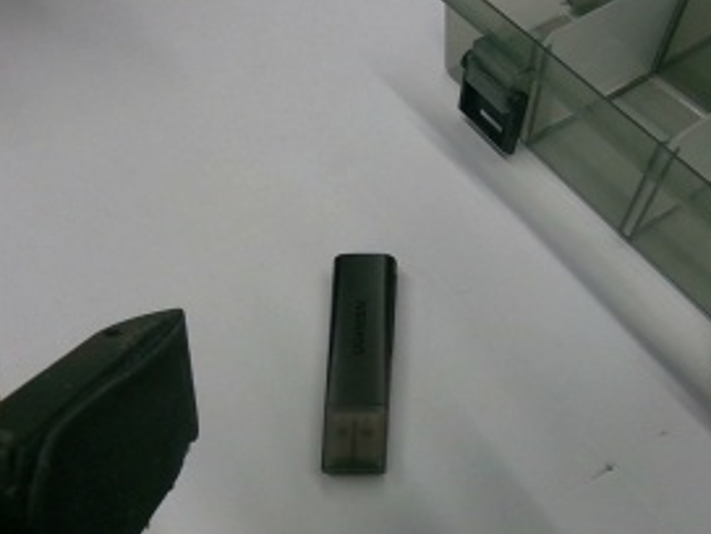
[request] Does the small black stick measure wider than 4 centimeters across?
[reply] No
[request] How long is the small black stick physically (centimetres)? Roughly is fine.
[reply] It's about 6 centimeters long.
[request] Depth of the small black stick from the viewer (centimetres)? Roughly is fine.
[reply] Depth: 15 centimeters.
